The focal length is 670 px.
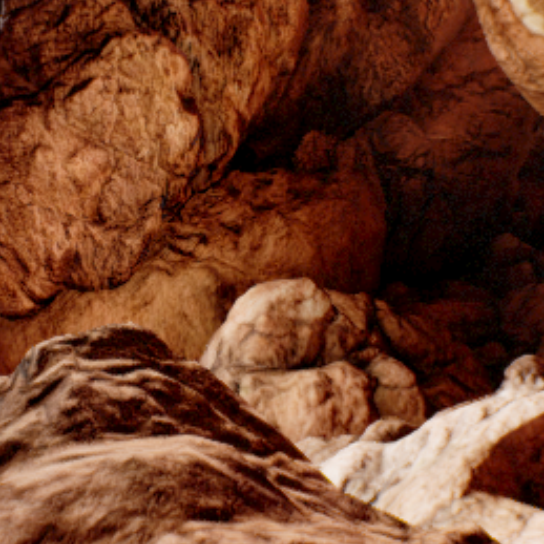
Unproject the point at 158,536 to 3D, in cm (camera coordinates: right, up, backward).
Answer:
(-130, -289, -745)

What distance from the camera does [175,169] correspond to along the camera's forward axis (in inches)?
1178

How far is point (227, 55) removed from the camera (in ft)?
99.6

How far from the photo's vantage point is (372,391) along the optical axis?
25.5m

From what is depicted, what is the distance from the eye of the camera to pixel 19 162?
28448 millimetres

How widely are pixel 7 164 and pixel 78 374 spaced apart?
1900 centimetres

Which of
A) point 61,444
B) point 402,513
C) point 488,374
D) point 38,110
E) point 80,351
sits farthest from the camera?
point 488,374

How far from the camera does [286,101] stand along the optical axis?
3499cm

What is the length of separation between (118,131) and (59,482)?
21825 mm

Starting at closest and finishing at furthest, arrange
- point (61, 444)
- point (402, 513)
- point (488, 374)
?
point (61, 444), point (402, 513), point (488, 374)

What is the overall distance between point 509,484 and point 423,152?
28.4 meters

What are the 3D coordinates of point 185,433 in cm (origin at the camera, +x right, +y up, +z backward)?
(-164, -291, -1229)

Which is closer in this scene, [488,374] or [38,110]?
[38,110]

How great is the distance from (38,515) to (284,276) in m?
27.6

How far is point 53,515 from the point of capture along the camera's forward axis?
8082mm

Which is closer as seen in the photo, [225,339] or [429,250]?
[225,339]

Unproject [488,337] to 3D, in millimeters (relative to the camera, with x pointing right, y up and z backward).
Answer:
(10276, -3064, -35663)

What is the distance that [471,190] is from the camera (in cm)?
4007

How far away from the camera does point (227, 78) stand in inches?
1205

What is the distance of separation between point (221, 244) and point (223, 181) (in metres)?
4.57

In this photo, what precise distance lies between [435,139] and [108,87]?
19.2 m

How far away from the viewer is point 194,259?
33090mm

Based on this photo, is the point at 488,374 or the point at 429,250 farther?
the point at 429,250
